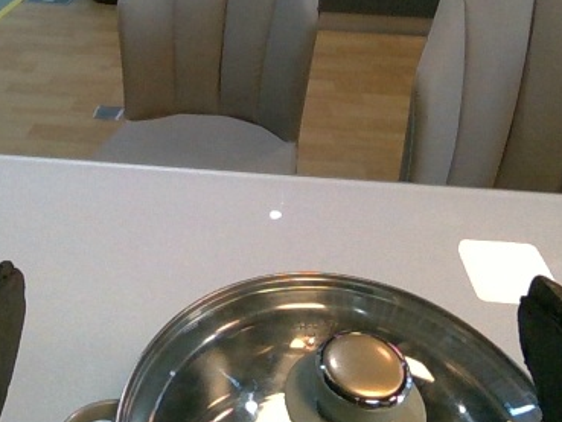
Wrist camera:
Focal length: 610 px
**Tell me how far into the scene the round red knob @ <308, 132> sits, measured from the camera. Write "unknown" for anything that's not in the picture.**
unknown

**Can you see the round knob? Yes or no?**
yes

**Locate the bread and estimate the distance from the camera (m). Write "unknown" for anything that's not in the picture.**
unknown

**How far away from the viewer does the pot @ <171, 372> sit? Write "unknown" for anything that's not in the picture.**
0.367 m

